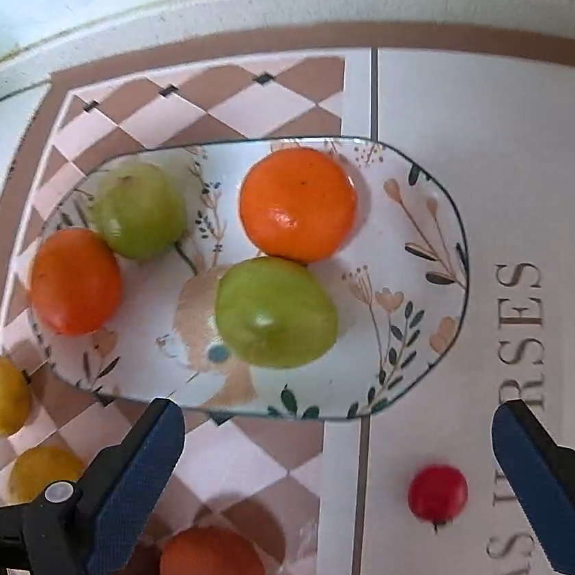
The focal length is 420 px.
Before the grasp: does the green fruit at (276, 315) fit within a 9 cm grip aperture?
Yep.
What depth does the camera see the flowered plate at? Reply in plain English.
I'd say 23.1 cm.
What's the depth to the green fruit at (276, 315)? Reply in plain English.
18.4 cm, roughly.
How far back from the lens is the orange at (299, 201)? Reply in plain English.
The depth is 19.9 cm.
